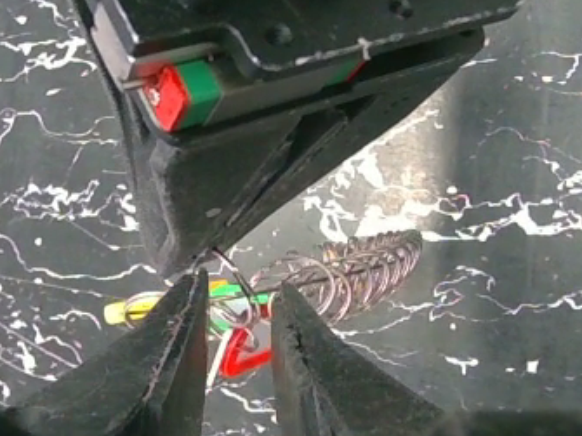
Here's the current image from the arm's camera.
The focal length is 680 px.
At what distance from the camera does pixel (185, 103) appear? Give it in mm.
76 mm
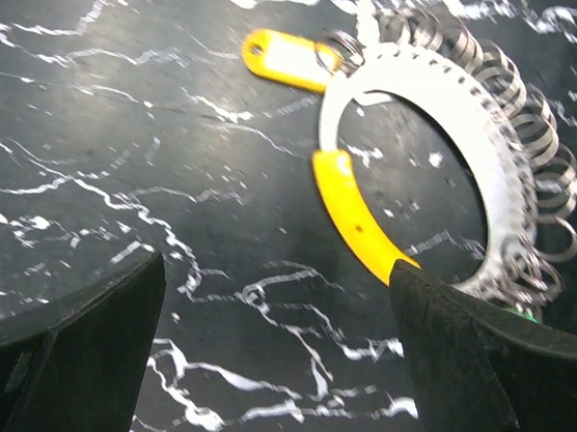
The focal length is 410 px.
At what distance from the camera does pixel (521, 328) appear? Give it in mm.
84 mm
